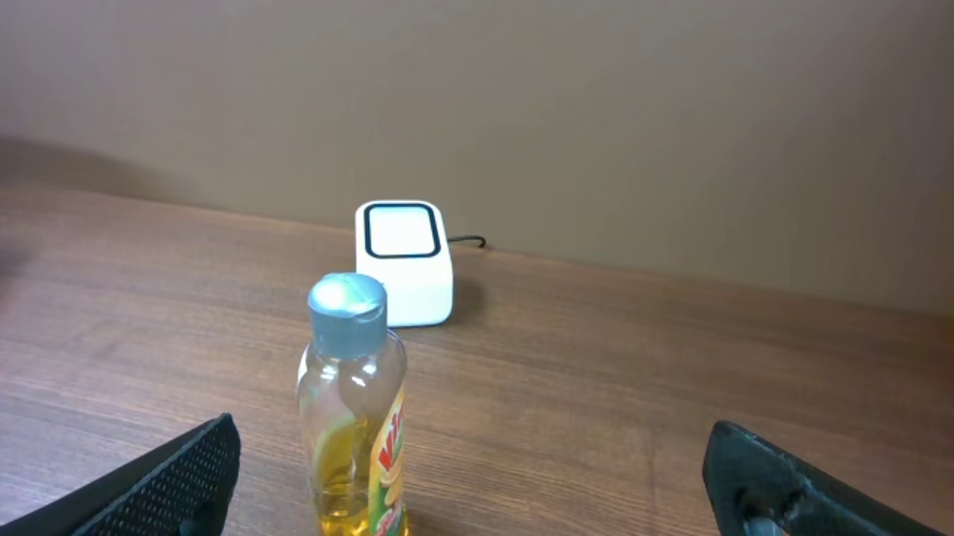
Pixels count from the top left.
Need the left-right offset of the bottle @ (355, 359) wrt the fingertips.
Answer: left: 47 millimeters
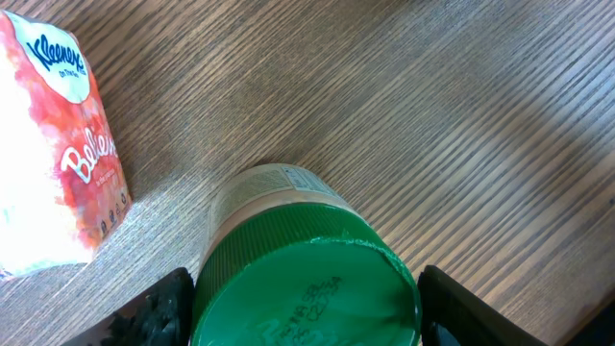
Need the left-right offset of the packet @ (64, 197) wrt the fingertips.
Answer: left: 70 millimeters
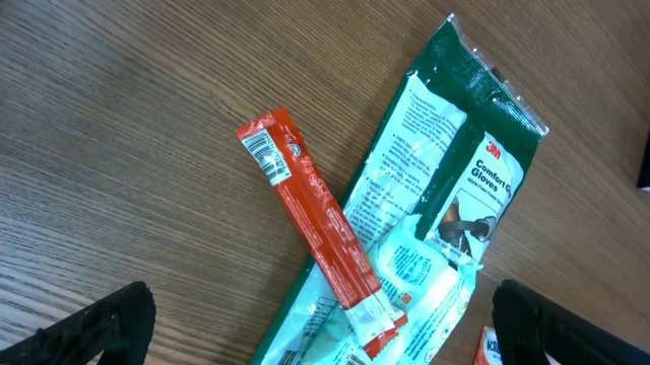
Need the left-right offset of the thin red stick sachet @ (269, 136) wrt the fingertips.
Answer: left: 32 millimeters
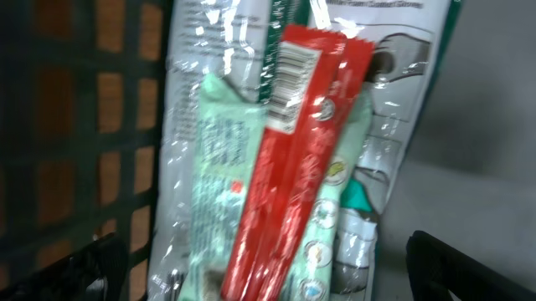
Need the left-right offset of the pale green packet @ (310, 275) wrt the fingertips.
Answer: right: 19 millimeters
